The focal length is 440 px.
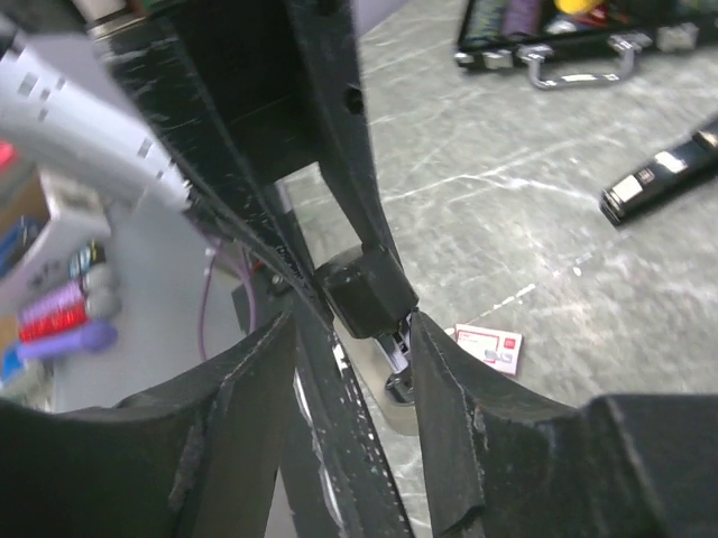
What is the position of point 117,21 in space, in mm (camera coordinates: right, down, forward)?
(-69, -68, 120)

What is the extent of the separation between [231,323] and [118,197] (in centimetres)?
38.3

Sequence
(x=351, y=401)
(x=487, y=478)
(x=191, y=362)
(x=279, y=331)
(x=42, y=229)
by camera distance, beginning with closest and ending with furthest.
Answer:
(x=487, y=478), (x=279, y=331), (x=351, y=401), (x=191, y=362), (x=42, y=229)

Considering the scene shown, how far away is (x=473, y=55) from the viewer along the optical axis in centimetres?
54.4

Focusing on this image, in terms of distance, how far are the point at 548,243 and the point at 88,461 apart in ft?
1.511

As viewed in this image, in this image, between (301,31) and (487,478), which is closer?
(487,478)

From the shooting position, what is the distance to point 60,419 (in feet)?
0.136

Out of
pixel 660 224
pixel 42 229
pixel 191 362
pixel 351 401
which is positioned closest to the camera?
pixel 660 224

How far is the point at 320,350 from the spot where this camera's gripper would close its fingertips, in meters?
0.383

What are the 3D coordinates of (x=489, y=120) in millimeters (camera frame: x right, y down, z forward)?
(150, -179, 539)

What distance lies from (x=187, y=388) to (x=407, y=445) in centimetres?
39.4

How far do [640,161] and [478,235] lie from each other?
0.175 metres

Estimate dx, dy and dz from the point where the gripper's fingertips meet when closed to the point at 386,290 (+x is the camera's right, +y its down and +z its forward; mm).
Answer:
(12, -11, -5)

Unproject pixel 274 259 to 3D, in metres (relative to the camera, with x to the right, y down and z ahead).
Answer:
(-0.038, -0.003, 0.182)

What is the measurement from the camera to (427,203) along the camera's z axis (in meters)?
0.534

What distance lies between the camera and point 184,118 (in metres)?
0.136

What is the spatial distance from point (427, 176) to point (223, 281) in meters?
0.322

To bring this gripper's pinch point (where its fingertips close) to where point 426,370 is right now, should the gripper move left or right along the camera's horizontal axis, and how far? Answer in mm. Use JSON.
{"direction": "right", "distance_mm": 20}

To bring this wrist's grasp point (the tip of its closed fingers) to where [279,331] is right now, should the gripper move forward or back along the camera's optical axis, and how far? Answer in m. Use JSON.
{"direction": "back", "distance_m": 0.026}

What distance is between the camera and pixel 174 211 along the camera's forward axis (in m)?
0.745

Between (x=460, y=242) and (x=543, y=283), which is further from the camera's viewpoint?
(x=460, y=242)

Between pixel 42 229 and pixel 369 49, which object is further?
pixel 42 229

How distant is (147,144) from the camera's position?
460mm

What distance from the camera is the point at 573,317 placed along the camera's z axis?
0.414 m

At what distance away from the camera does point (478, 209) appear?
501 mm

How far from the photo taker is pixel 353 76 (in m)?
0.151

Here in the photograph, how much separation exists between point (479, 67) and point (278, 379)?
0.549 m
